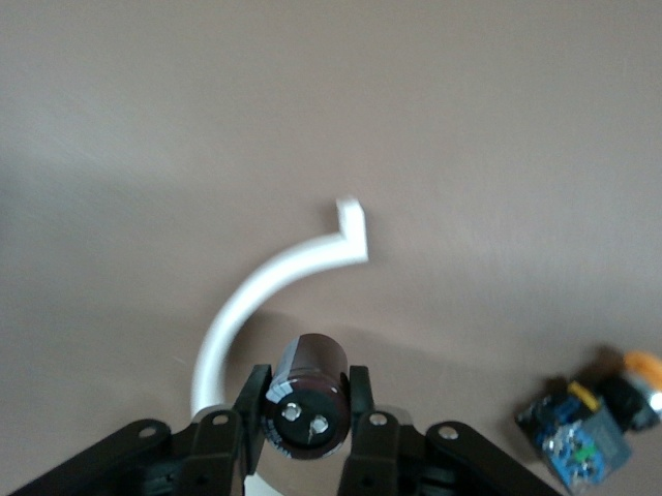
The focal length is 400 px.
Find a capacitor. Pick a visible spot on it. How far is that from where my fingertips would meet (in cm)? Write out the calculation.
Where the fingertips would meet: pixel (309, 403), depth ≈ 16.4 cm
Capacitor: pixel (306, 398), depth ≈ 13.1 cm
Forward = object depth - fingertip depth = 13.1 - 16.4 = -3.3 cm
Right of the fingertips ≈ 0.1 cm
Down from the fingertips ≈ -1.4 cm
Total distance = sqrt(forward^2 + right^2 + down^2) = sqrt((-3.3)^2 + 0.1^2 + (-1.4)^2) = 3.6 cm
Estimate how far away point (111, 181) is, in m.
0.200
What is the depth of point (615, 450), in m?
0.205
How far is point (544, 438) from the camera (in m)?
0.207
